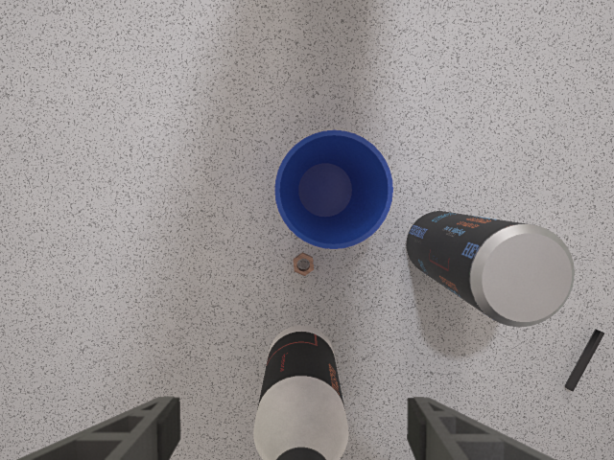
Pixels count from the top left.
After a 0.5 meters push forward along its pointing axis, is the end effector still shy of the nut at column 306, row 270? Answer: No.
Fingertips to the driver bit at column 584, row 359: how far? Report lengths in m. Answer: 0.322
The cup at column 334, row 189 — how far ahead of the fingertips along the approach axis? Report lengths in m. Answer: 0.203
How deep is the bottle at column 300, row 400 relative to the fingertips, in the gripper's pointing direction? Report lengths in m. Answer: 0.096
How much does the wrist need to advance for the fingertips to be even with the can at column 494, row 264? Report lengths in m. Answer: 0.076
